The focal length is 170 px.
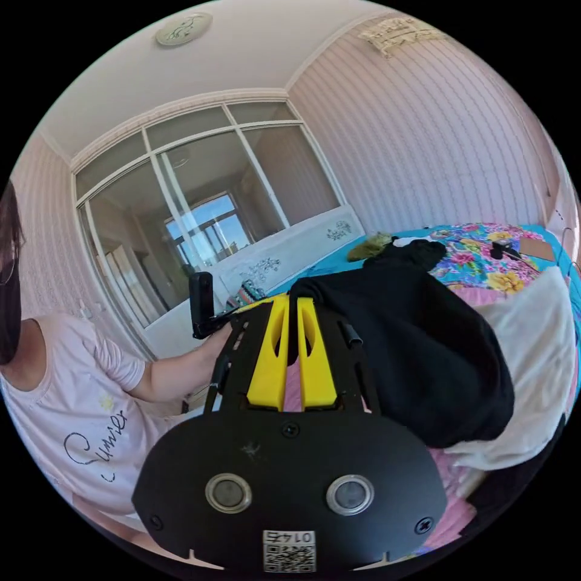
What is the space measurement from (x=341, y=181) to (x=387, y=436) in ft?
9.242

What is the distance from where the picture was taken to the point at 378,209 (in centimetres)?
196.9

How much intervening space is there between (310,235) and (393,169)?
1.341 meters

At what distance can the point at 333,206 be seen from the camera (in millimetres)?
2353

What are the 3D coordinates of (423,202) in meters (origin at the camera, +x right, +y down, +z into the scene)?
(1.508, -1.073, 1.420)

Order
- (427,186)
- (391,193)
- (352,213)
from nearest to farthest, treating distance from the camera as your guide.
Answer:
1. (427,186)
2. (391,193)
3. (352,213)

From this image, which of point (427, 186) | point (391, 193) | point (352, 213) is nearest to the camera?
point (427, 186)

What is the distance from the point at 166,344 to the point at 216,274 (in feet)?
3.410

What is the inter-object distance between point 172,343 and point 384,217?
311.0 centimetres

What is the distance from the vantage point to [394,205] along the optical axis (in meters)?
1.747

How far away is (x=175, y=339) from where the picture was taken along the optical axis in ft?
5.458

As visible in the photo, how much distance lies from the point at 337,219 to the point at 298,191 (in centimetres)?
86.4

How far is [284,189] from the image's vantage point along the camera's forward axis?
250.1cm

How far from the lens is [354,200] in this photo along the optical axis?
217.4 centimetres

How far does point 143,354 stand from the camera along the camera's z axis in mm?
1462

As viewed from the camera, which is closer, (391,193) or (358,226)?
(391,193)

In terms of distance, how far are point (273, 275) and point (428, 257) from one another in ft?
4.973

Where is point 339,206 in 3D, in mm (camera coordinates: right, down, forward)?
(680, -1283, 2191)

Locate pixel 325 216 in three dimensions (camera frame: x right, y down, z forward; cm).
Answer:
(44.9, -106.8, 210.9)

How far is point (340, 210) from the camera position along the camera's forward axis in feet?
7.182

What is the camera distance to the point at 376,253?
4.908 ft

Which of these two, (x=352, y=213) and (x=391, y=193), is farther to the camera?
(x=352, y=213)
